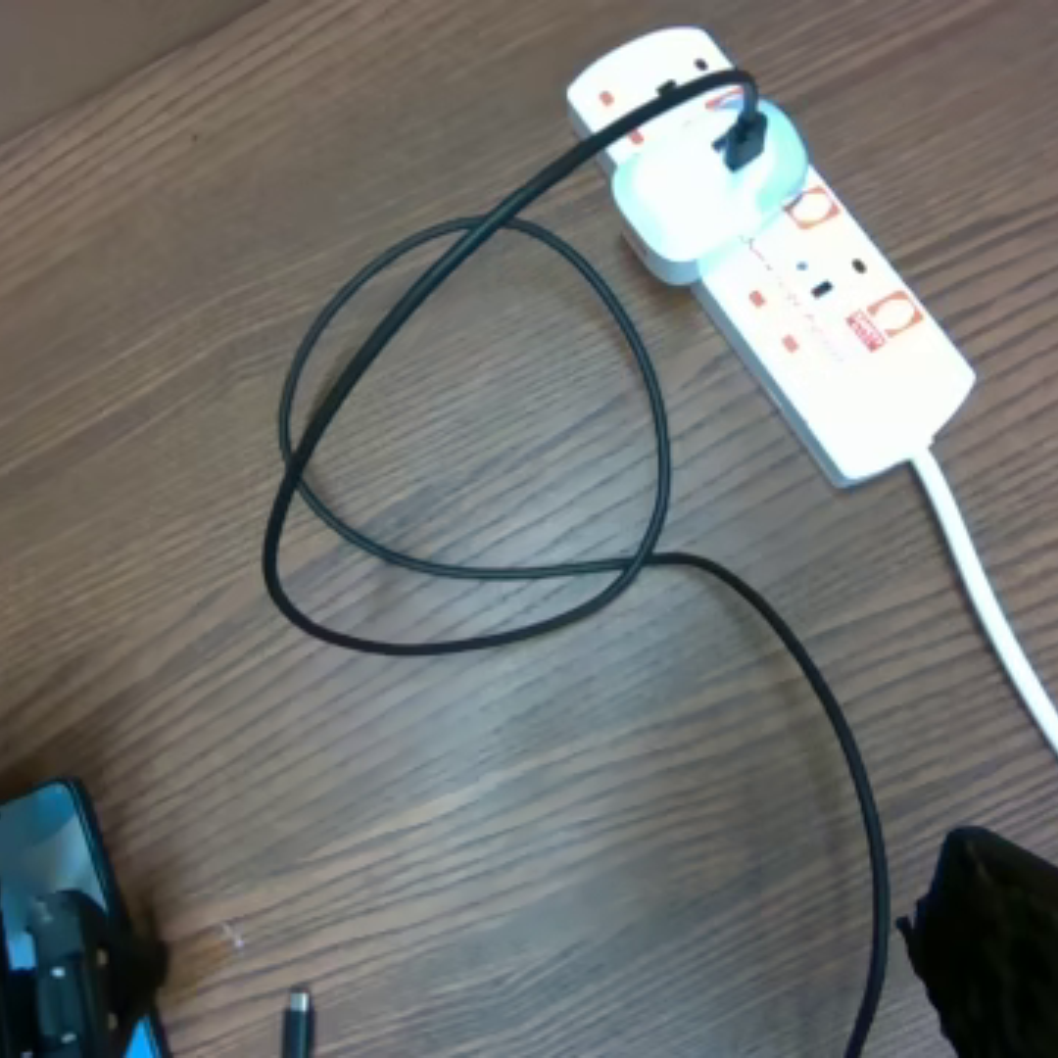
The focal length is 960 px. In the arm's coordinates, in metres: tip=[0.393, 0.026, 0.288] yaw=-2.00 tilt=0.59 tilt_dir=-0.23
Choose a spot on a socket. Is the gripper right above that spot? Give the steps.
Socket: at (833, 307)
Going straight down, the gripper lands at: (572, 719)
Gap right in the picture ≈ 0.103 m
Gap up in the picture ≈ 0.158 m
Picture right, in the arm's axes = (cos(yaw), sin(yaw)) = (cos(-2.00), sin(-2.00)) = (-0.416, -0.909)
Picture up, in the arm's axes = (-sin(yaw), cos(yaw)) = (0.909, -0.416)
Move = gap right × picture right + gap up × picture up = 0.103 × (-0.416, -0.909) + 0.158 × (0.909, -0.416) = (0.101, -0.159) m
New position = tip + move = (0.393, 0.026) + (0.101, -0.159) = (0.494, -0.133) m
Distance to move = √(0.101² + (-0.159)²) = 0.188 m
Lined up (within 0.02 m)? 0.188 ≥ 0.02, so no
